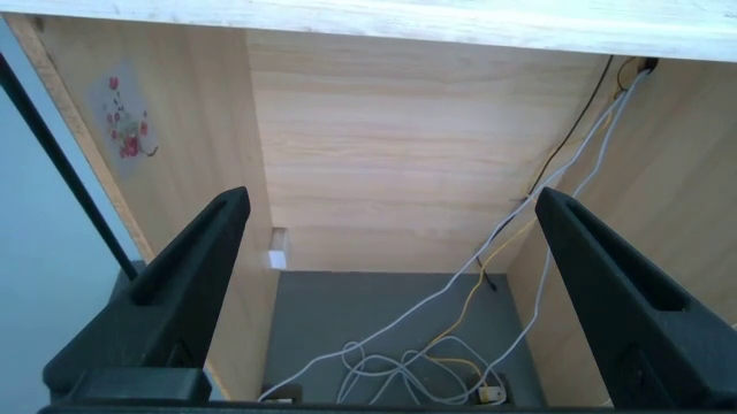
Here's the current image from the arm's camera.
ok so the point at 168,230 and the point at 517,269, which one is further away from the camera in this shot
the point at 517,269
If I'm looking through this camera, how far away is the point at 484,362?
105 centimetres
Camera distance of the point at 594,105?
79 centimetres
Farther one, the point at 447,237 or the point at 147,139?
the point at 447,237
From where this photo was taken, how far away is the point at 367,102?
77 centimetres
